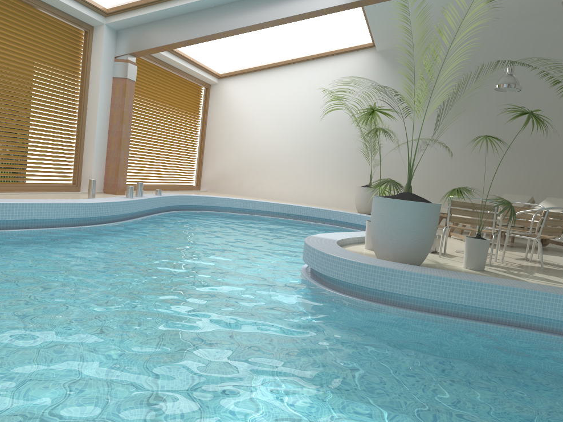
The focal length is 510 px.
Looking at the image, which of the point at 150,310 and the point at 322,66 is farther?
the point at 322,66

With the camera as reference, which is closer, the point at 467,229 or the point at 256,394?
the point at 256,394

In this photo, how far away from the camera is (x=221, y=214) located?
10676mm

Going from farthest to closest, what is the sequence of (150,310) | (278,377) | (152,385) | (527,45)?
(527,45)
(150,310)
(278,377)
(152,385)

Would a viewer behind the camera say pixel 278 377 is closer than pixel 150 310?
Yes

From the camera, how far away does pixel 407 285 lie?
4.21 m

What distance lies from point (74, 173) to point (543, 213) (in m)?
7.63

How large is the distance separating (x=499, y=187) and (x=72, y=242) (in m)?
10.3

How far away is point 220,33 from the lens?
893 centimetres

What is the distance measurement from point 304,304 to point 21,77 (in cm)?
647

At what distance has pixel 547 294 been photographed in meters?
3.96

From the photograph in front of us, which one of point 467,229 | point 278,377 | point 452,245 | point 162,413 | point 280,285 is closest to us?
point 162,413

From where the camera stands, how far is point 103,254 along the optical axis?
16.8 ft

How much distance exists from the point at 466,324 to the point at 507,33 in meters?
10.5

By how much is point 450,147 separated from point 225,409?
38.4 feet

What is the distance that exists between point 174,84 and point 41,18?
185 inches

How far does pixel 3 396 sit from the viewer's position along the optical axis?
80.9 inches

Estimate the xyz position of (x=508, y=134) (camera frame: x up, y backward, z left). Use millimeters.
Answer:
(1871, -12322, -5524)

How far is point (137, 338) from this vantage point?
2876 millimetres

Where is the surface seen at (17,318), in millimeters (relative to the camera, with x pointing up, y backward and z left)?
(-635, -2987, 1566)

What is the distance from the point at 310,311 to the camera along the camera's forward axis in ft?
12.7

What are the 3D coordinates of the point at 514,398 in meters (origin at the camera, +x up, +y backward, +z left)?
(-0.98, -2.63, -1.21)

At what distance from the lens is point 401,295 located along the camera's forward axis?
14.2 feet
